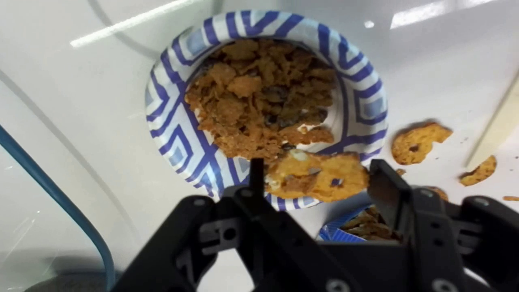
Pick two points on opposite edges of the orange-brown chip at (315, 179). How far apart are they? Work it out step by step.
Actual size ≈ 2.5 cm
Edges: (315, 199), (317, 154)
Size in the image = √((317 - 315)² + (199 - 154)²) = 45 px
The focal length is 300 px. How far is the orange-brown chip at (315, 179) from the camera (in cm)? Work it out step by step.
Distance from the camera = focal length × actual size / size in the image = 300 × 2.5 / 45 = 16.7 cm
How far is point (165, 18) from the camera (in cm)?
18.8
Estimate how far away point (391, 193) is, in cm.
13.6
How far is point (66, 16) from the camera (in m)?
0.194
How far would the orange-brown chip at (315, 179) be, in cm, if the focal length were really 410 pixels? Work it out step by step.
Distance from the camera = focal length × actual size / size in the image = 410 × 2.5 / 45 = 22.8 cm
